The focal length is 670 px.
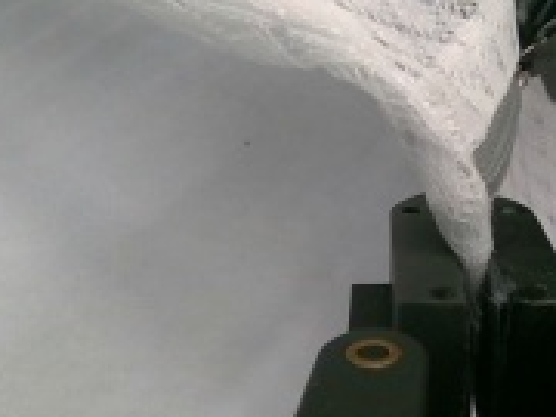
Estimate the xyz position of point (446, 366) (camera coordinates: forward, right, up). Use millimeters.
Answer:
(73, 19, -18)

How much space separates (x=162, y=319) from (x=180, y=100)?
0.146 ft

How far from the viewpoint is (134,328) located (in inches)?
4.88

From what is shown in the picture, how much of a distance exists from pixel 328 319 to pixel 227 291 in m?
0.020

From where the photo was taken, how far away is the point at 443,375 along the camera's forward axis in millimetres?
73

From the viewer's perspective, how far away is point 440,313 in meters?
0.072

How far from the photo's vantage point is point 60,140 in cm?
13.3

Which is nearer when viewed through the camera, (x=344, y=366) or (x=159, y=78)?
(x=344, y=366)

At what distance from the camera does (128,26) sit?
14.4cm

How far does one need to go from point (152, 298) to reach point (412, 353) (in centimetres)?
7.0

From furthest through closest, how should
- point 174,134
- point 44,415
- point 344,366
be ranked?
1. point 174,134
2. point 44,415
3. point 344,366

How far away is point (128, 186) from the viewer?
0.435 ft

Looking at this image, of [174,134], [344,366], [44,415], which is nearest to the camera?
[344,366]

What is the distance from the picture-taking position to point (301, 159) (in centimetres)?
14.2

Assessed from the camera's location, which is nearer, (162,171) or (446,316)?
(446,316)

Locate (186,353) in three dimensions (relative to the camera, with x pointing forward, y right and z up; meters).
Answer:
(0.124, -0.016, -0.026)

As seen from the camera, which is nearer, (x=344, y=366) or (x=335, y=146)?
(x=344, y=366)

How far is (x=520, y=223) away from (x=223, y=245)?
63mm

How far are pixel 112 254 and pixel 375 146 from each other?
2.28 inches

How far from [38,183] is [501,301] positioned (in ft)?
0.298

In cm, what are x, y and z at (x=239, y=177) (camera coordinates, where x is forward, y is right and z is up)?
(13.7, -0.7, 0.6)

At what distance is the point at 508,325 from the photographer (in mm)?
70

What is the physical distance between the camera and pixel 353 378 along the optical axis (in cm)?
6.5
